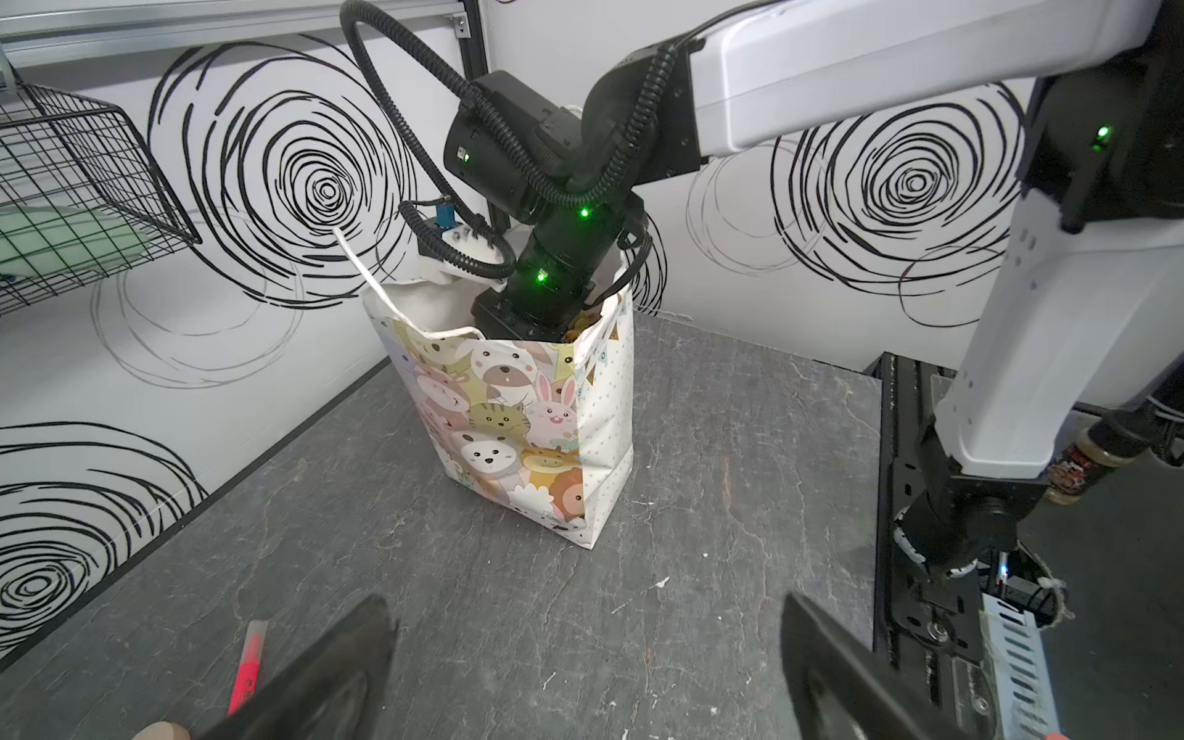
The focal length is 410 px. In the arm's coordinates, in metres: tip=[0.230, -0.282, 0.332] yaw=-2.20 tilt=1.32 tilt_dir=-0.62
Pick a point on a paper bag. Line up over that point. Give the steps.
Paper bag: pixel (512, 423)
Where the gripper would land: below the picture
Offset right in the picture ~ -0.067 m
Offset up in the picture ~ 0.195 m
Picture right, in the arm's axes = (cos(yaw), sin(yaw)) = (cos(-2.20), sin(-2.20)) = (-0.589, -0.808)
Picture up, in the arm's axes = (-sin(yaw), cos(yaw)) = (0.808, -0.589)
Move = offset right * picture right + offset up * picture up = -0.067 * (-0.589, -0.808) + 0.195 * (0.808, -0.589) = (0.197, -0.061) m
Target = tip + move = (0.230, -0.282) + (0.197, -0.061) = (0.427, -0.343) m
Distance to move = sqrt(0.197**2 + (-0.061)**2) = 0.206 m
Lined up already (within 0.02 m)? 0.206 >= 0.02, so no
